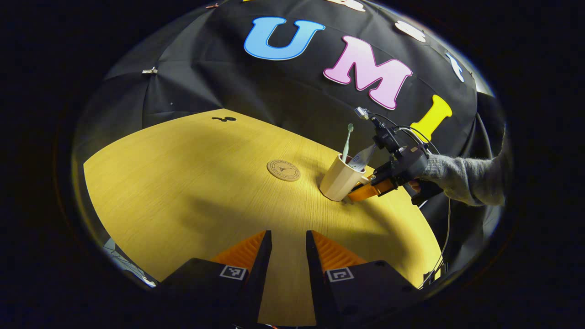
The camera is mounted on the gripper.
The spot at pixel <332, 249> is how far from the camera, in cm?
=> About 10.4 centimetres
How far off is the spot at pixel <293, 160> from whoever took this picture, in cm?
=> About 44.7 centimetres
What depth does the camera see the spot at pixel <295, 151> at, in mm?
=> About 508 millimetres
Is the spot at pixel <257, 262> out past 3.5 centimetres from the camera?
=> Yes
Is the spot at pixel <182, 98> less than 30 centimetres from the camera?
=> No
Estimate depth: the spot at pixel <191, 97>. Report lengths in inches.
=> About 20.3 inches
